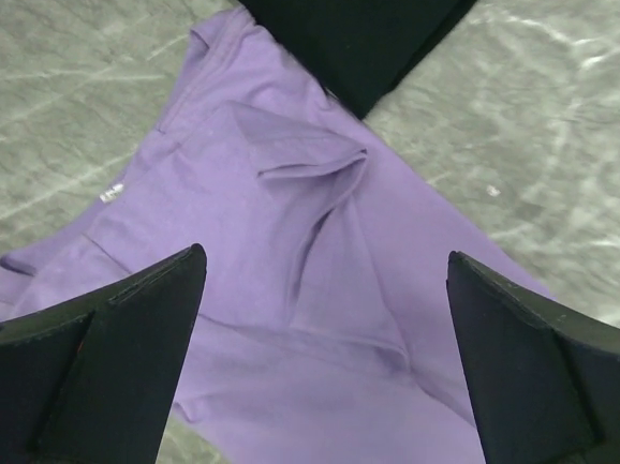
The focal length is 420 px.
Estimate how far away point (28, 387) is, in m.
0.066
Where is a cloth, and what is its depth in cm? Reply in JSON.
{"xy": [323, 359], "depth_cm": 27.8}
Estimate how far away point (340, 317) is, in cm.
27.9
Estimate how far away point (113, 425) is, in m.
0.091
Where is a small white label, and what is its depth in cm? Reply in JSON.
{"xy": [111, 195], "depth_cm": 25.6}
